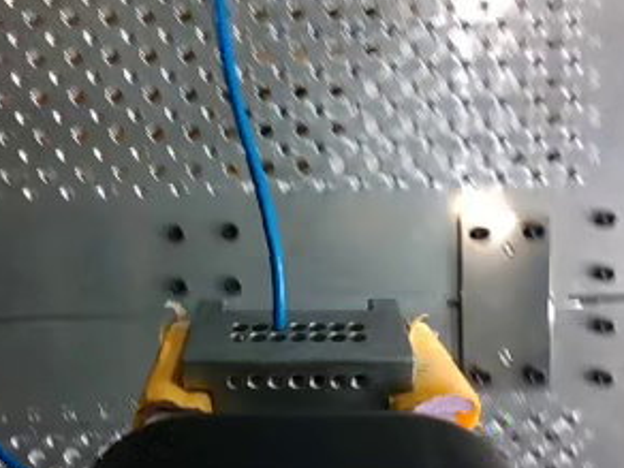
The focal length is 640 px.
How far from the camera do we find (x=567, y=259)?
37.3 cm

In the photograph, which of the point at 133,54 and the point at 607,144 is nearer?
the point at 133,54

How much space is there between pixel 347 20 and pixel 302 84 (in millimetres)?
41

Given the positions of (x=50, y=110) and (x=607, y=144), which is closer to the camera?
(x=50, y=110)

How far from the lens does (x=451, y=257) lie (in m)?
0.368

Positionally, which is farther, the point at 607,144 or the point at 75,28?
the point at 607,144

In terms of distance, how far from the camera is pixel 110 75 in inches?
13.63

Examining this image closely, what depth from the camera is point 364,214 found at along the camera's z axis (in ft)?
1.190

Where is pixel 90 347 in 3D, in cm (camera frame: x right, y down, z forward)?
(-12.5, 6.4, 35.8)

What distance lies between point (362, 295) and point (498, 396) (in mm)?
100

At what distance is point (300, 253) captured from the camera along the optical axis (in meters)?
0.362

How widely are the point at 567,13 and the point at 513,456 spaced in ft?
0.824

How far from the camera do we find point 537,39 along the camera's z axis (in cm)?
36.1

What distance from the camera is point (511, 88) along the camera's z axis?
0.363m

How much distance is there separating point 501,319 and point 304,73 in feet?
0.577

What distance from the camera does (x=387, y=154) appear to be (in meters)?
0.361

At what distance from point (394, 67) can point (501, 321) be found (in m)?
0.154

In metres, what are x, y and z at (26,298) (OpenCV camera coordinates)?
(-0.159, 0.036, 0.354)

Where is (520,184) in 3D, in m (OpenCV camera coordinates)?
(0.116, -0.027, 0.367)

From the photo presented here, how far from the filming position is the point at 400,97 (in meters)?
0.359

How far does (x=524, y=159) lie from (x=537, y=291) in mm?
74
